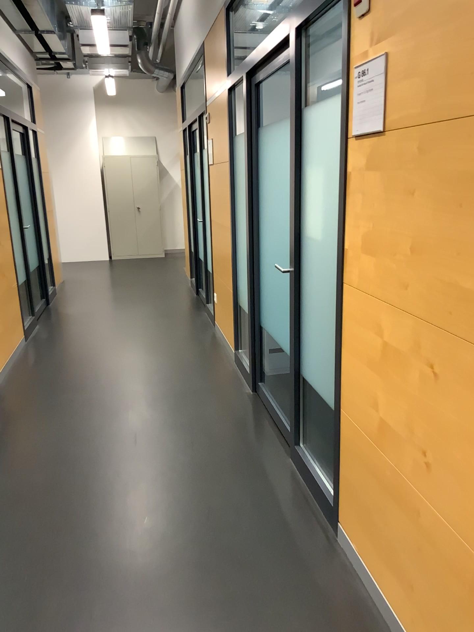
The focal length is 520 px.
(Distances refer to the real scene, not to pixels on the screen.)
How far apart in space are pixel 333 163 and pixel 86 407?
7.70 feet

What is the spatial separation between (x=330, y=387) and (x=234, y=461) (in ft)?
2.80

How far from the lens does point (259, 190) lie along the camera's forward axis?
10.6 feet

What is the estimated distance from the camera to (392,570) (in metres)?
1.67

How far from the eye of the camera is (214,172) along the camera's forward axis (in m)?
4.64

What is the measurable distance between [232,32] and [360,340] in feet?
11.2

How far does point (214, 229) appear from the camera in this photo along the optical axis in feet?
15.8

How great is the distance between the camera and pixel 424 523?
4.77 ft

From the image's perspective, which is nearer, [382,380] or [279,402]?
[382,380]

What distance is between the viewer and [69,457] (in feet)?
9.40

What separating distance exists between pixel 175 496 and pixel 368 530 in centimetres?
99

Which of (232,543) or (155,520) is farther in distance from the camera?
(155,520)

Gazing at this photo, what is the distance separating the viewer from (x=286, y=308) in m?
2.88

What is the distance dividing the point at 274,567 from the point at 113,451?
1226mm

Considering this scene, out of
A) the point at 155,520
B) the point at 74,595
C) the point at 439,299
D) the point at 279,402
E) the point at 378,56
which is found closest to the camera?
the point at 439,299

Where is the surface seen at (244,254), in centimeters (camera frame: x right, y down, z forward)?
(6, -36, 346)

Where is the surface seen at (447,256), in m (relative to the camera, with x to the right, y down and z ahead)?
(0.51, -0.13, 1.26)

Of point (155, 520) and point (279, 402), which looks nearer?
point (155, 520)

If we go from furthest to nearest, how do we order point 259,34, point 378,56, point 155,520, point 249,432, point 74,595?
point 259,34 → point 249,432 → point 155,520 → point 74,595 → point 378,56

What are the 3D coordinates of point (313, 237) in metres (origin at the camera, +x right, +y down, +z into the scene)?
(0.33, -0.30, 2.20)

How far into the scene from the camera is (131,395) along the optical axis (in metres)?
3.66

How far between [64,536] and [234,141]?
8.06 feet

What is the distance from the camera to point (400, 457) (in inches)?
62.0
